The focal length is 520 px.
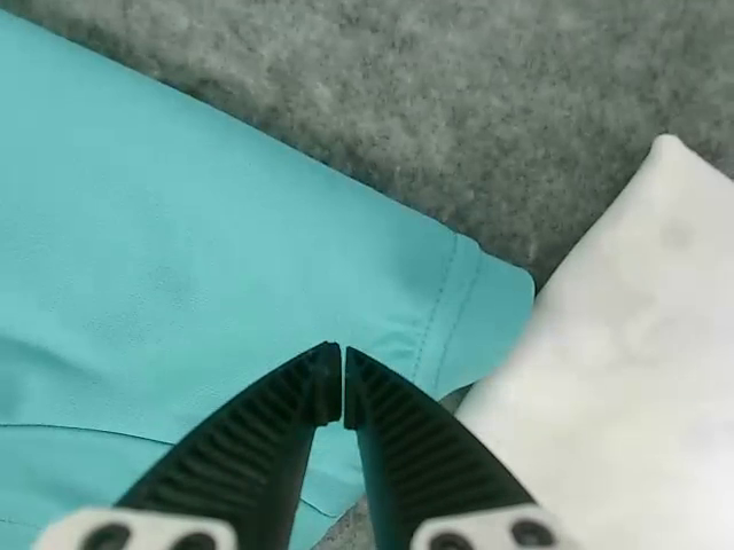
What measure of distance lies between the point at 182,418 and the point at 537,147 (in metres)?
0.15

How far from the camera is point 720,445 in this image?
18.9cm

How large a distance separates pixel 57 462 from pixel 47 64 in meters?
0.14

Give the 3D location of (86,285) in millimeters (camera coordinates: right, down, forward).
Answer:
(-90, 5, 171)

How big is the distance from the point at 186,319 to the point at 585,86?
0.483 ft

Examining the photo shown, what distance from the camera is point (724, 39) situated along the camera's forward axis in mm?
157

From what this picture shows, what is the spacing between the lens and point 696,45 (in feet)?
0.52

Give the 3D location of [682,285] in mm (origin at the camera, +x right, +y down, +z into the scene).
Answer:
(105, 5, 171)

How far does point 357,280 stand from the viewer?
164 mm

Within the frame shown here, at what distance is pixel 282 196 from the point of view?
0.16 meters

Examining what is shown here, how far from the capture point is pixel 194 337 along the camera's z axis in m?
0.17

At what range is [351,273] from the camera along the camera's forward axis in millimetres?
164

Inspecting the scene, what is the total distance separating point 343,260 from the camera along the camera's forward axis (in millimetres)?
163

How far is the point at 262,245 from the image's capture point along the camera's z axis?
164 millimetres

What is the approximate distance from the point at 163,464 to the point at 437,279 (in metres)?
0.10

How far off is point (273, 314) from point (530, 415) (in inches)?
3.79

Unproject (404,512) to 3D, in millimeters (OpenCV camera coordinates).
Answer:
(6, 37, 81)

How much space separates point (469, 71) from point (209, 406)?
0.14 m
